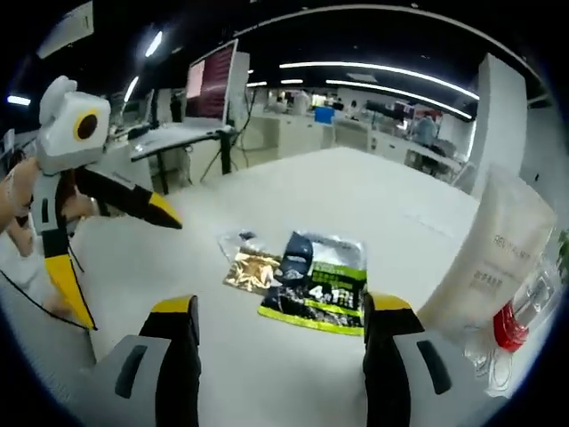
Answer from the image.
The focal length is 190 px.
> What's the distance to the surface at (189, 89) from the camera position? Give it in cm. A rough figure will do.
52
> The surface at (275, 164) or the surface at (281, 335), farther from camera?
surface at (275, 164)
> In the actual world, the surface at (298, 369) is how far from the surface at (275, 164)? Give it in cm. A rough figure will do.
57
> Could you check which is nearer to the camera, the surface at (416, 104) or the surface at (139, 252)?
surface at (139, 252)
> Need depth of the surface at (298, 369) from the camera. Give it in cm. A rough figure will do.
13
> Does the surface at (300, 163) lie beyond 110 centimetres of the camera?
no
